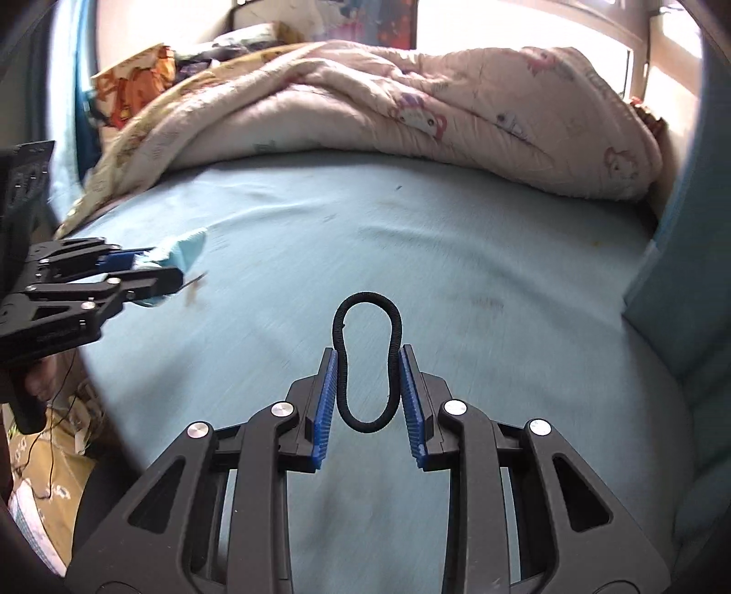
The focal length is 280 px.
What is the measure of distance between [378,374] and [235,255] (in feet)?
0.65

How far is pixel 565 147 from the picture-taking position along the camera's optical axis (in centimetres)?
29.1

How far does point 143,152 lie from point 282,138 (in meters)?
0.32

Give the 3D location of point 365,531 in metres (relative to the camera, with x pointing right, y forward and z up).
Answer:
(-0.001, 0.110, -0.130)

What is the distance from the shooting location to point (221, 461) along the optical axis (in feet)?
0.19

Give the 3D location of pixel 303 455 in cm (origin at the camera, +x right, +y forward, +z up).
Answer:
(-1.6, 6.0, -4.1)

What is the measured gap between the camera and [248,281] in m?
0.25

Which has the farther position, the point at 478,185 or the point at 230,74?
the point at 230,74

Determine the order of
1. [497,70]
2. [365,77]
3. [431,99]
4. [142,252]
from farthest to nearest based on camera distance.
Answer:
[365,77] → [431,99] → [497,70] → [142,252]

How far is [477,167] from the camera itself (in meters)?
0.41

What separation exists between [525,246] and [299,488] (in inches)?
12.08

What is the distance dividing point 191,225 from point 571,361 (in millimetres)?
453

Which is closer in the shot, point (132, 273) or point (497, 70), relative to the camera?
point (132, 273)

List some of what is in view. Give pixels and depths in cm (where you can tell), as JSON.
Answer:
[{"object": "black hair tie", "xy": [344, 347]}, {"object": "mask", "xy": [183, 249], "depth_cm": 15.9}]

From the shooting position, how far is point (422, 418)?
0.07m

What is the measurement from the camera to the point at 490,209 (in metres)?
0.33

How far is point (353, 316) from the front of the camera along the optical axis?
217 millimetres

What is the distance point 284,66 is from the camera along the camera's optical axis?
0.42 m
